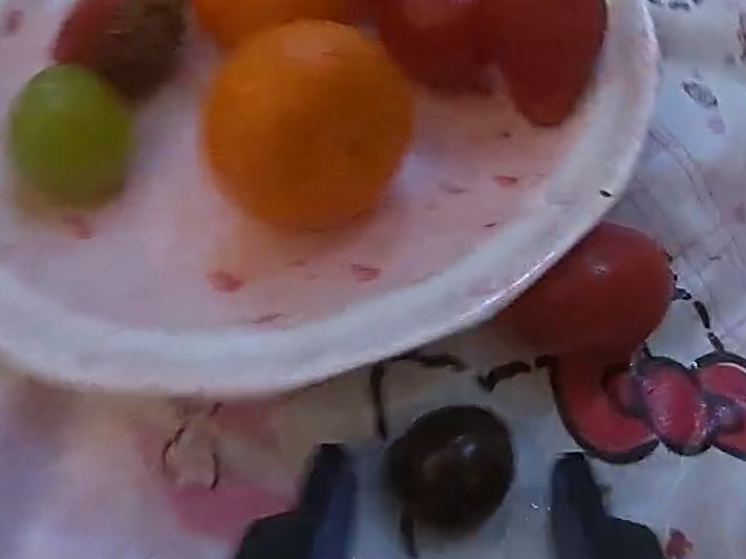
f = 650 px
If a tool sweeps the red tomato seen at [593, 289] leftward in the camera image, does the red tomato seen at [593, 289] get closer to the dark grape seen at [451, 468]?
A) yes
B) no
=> A
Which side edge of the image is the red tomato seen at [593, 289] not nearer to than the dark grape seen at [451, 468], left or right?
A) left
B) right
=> A
